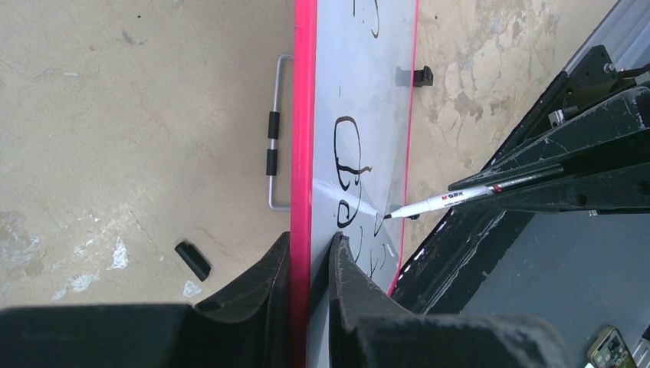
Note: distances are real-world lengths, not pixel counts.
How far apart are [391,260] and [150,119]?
0.799ft

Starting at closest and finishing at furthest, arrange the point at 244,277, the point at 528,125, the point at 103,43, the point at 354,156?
the point at 244,277 < the point at 354,156 < the point at 103,43 < the point at 528,125

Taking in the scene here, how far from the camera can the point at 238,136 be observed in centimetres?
31.6

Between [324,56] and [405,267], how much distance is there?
339mm

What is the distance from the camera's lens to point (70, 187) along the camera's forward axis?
27.4cm

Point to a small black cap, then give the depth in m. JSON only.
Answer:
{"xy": [192, 261], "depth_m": 0.310}

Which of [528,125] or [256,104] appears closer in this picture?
[256,104]

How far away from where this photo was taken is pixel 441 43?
384 mm

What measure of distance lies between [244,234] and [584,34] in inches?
21.22

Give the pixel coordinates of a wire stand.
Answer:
(274, 134)

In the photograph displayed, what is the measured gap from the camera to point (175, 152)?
29.8 cm

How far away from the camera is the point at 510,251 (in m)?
0.460

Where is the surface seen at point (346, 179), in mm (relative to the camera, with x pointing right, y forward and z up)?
(8, 152, 3)

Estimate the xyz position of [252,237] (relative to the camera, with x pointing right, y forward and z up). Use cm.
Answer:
(-7.8, 33.2, -5.1)

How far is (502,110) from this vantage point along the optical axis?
430mm

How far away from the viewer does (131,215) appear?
293 mm

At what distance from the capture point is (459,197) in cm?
23.5

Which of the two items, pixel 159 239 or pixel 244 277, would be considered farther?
pixel 159 239

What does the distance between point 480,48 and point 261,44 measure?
10.64 inches
